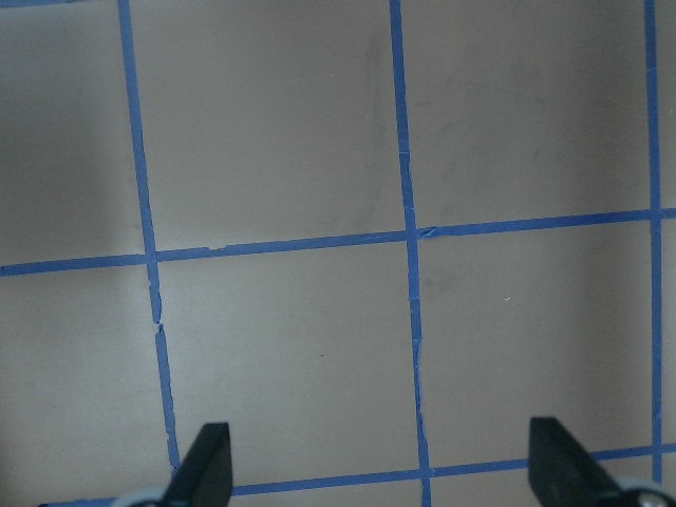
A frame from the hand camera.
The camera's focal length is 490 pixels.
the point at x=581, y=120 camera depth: 45.5 centimeters
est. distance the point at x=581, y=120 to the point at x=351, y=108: 21.5 centimeters
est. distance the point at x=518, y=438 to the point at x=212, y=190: 38.1 centimeters
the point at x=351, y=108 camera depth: 44.7 centimeters
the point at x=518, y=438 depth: 48.4 centimeters
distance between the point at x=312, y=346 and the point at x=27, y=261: 27.5 centimeters
